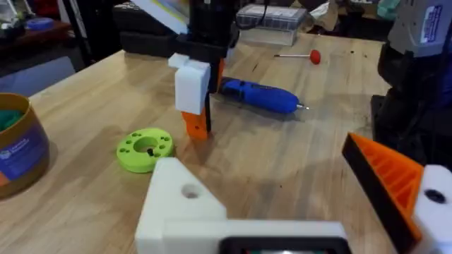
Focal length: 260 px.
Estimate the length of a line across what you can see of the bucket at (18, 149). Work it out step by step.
Physical size ≈ 13.1 cm
Edges: (25, 97), (25, 188)
Size in pixels = 188 - 97 = 91 px
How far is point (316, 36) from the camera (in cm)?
86.8
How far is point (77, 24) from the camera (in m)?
2.09
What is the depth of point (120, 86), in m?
0.60
